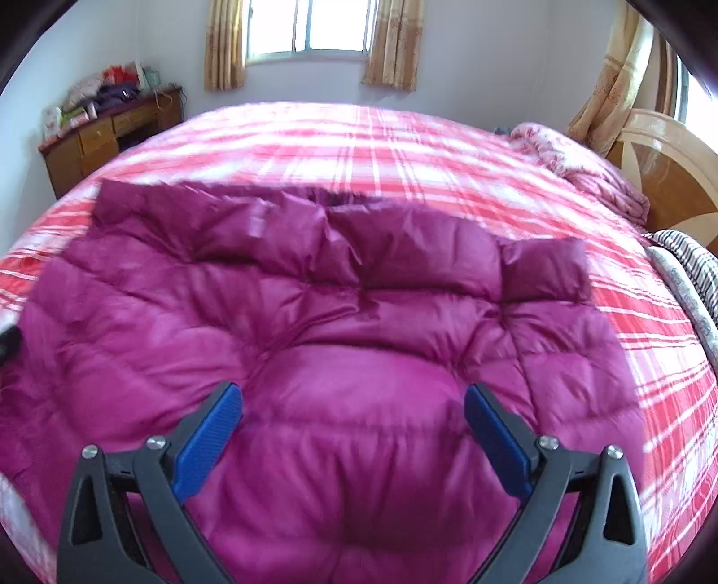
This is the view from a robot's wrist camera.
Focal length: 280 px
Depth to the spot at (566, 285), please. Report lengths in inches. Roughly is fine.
6

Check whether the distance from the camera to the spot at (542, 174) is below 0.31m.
No.

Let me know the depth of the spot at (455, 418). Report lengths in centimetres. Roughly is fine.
11

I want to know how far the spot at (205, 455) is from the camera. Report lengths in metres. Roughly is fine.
0.07

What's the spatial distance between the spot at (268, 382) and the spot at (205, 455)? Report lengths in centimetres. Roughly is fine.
5

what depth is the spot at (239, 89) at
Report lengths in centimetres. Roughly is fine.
153

